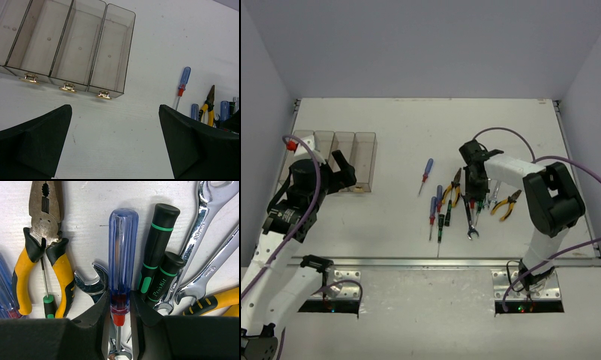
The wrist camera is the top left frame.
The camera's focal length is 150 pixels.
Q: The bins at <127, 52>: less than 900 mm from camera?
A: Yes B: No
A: A
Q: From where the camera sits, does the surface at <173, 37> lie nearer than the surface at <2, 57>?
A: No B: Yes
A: A
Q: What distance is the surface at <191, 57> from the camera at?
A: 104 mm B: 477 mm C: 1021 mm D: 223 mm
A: B
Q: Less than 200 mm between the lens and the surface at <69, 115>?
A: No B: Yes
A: B
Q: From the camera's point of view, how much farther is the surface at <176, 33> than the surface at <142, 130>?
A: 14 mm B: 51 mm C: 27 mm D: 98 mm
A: D
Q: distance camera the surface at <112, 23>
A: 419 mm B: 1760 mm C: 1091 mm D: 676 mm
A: A
